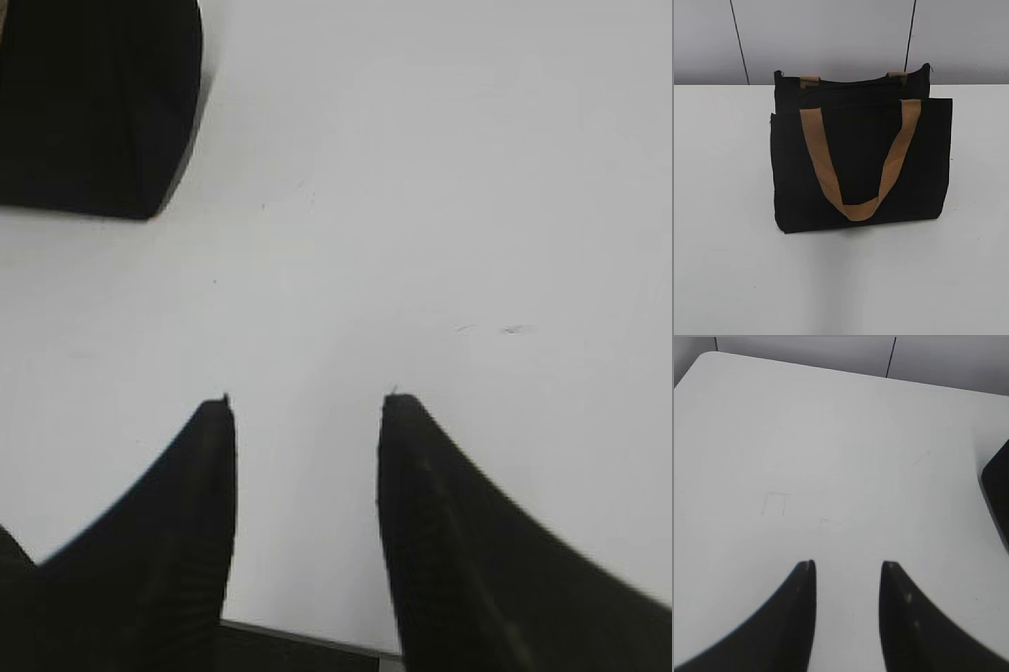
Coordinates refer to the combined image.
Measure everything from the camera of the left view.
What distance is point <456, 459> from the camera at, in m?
0.097 metres
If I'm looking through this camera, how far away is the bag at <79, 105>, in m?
0.350 metres
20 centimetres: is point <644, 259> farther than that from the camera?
yep
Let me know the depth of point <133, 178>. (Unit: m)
0.384 metres
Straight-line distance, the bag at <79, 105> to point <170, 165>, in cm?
7.4 centimetres
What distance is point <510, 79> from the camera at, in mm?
513 millimetres
